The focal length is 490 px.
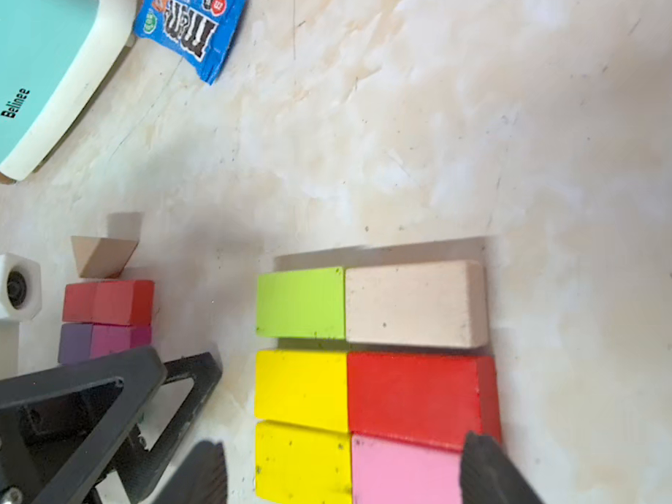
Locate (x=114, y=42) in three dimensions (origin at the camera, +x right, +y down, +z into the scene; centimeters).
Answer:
(-19.2, -16.9, 40.8)

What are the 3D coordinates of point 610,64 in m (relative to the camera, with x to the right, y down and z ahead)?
(0.099, -0.063, 0.169)

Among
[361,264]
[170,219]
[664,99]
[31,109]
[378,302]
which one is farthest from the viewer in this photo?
[31,109]

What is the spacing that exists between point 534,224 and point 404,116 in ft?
0.257

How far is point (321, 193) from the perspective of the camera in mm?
259

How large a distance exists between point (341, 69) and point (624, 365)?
181 millimetres

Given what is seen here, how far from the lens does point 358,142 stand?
0.245 meters

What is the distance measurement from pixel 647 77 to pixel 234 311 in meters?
0.232

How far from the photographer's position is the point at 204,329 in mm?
317

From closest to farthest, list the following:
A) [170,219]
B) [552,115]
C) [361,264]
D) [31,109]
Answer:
[552,115], [361,264], [170,219], [31,109]

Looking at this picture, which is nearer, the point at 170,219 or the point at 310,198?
the point at 310,198

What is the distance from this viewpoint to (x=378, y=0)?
242 millimetres

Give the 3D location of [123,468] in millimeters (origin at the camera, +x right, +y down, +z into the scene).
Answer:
(-118, 110, 290)

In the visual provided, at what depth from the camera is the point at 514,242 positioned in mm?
189

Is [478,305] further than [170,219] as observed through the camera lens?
No

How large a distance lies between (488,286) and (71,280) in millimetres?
401

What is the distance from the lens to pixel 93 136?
0.466 meters

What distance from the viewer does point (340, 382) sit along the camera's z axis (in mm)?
222

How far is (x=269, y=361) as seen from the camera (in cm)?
25.3

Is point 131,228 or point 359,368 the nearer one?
point 359,368

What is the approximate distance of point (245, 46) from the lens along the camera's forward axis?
1.036 feet

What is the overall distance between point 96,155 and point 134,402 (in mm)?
317

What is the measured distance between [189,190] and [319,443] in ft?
0.631
